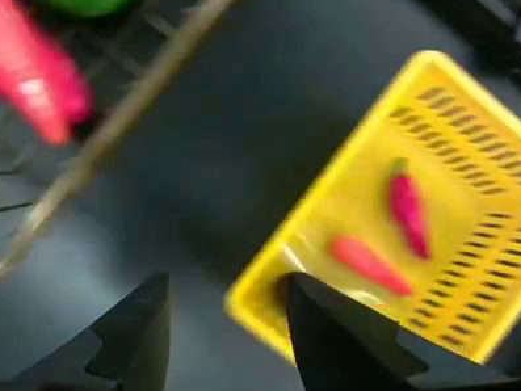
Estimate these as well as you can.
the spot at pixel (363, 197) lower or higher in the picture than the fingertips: higher
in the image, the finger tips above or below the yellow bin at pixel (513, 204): below
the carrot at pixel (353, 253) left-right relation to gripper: right
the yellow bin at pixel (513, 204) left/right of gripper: right
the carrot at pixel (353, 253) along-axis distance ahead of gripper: 132 mm
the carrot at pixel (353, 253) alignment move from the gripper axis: right: 80 mm, down: 49 mm
